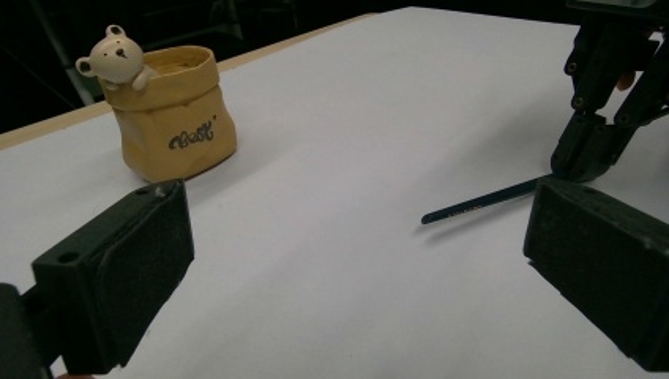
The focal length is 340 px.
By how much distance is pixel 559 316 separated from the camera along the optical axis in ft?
0.51

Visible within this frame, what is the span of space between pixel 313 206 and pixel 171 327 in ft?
0.35

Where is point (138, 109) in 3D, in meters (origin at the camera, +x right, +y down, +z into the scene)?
(-0.126, -0.051, 0.218)

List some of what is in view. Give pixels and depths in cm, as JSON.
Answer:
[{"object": "small tan pouch-shaped cup", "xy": [177, 119], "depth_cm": 23.0}]

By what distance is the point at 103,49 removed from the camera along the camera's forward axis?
0.631 feet

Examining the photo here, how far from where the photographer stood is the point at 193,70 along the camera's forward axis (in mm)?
225

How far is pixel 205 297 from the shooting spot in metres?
0.18

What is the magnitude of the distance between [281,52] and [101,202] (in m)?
0.32

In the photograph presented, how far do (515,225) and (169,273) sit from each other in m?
0.19

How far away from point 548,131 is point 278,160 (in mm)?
221

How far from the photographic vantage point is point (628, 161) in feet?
0.79

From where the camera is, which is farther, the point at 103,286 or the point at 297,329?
the point at 297,329

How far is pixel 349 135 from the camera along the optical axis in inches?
11.57

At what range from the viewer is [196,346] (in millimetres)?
156

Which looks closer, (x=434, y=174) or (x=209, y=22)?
(x=434, y=174)

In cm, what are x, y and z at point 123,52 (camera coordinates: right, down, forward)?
(-12.1, -7.8, 19.5)

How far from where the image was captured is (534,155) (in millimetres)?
254

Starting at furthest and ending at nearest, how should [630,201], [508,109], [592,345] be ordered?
[508,109] → [630,201] → [592,345]
